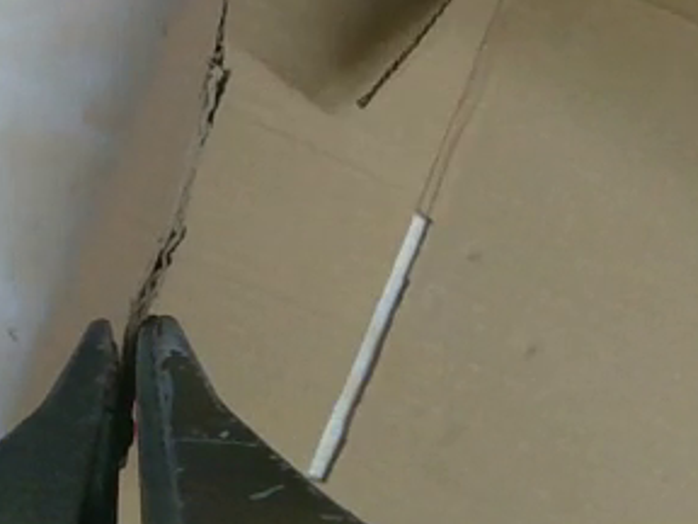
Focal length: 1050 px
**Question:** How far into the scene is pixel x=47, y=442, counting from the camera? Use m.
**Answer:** Approx. 0.096 m.

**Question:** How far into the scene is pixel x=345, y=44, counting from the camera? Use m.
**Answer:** Approx. 0.230 m.

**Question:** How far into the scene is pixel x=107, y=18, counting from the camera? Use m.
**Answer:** Approx. 0.214 m.

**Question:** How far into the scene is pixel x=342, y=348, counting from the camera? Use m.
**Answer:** Approx. 0.235 m.

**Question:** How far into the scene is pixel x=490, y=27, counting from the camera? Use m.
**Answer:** Approx. 0.238 m.

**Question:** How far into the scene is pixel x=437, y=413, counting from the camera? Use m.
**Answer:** Approx. 0.241 m.

